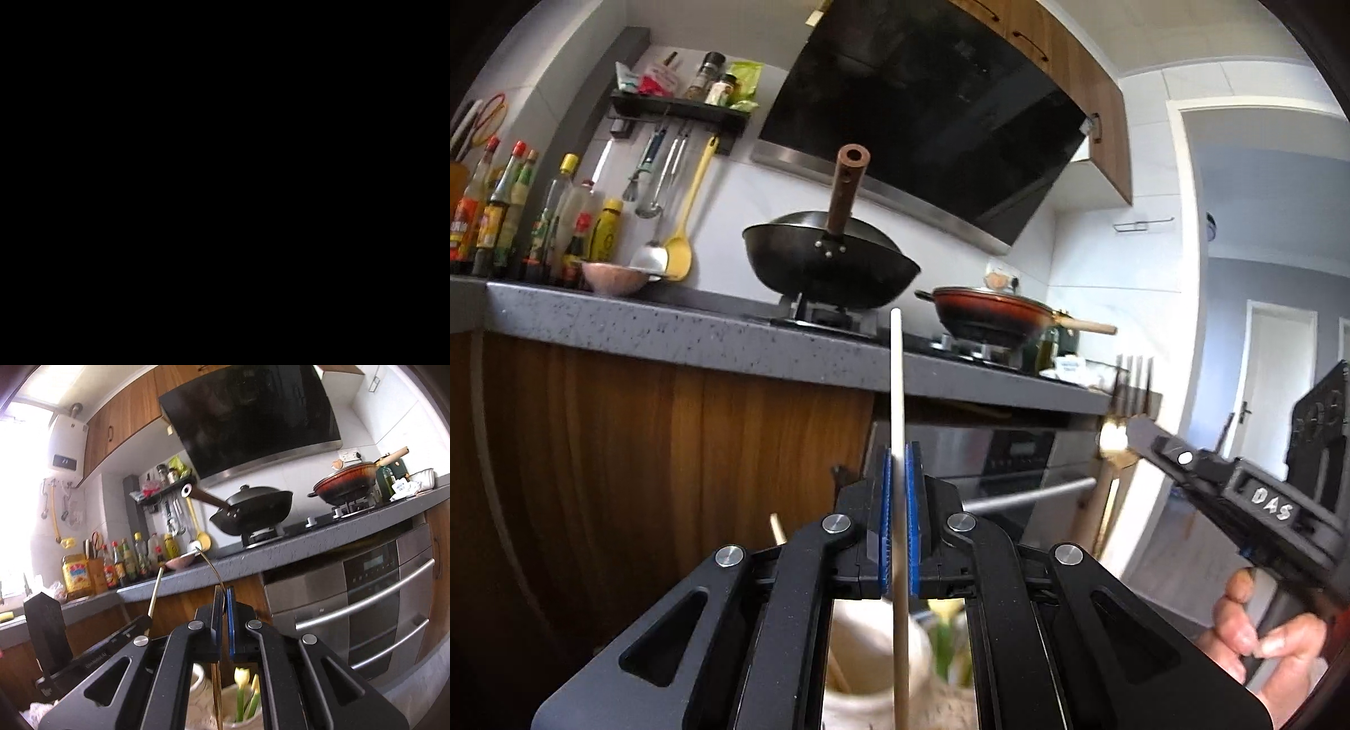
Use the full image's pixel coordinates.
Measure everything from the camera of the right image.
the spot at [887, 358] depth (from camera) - 36 centimeters
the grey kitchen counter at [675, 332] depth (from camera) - 25 centimeters
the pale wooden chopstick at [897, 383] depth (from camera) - 15 centimeters
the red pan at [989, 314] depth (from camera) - 77 centimeters
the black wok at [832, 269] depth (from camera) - 54 centimeters
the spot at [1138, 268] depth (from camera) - 103 centimeters
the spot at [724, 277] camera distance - 77 centimeters
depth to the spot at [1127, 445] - 15 centimeters
